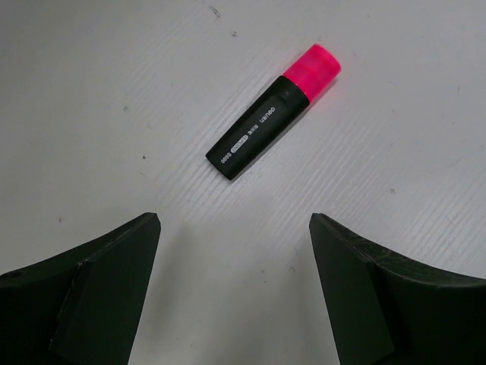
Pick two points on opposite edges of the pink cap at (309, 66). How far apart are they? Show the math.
Physical size ~ 2.5 cm
Endpoints: (300, 57), (327, 85)
Apparent size = sqrt((327 - 300)**2 + (85 - 57)**2) = 39 px
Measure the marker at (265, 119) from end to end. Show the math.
Physical size ~ 10.4 cm
Endpoints: (217, 168), (331, 54)
Apparent size = sqrt((331 - 217)**2 + (168 - 54)**2) = 161 px
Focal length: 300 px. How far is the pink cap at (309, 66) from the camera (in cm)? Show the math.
Distance = focal length * physical size / apparent size = 300 * 2.5 / 39 = 19.2 cm
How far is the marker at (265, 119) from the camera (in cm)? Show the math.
Distance = focal length * physical size / apparent size = 300 * 10.4 / 161 = 19.4 cm
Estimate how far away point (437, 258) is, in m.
0.194
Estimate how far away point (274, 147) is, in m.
0.201
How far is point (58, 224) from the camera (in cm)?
19.6
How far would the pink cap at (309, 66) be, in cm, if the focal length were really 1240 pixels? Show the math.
Distance = focal length * physical size / apparent size = 1240 * 2.5 / 39 = 79.5 cm
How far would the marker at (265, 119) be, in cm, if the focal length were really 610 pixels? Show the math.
Distance = focal length * physical size / apparent size = 610 * 10.4 / 161 = 39.4 cm
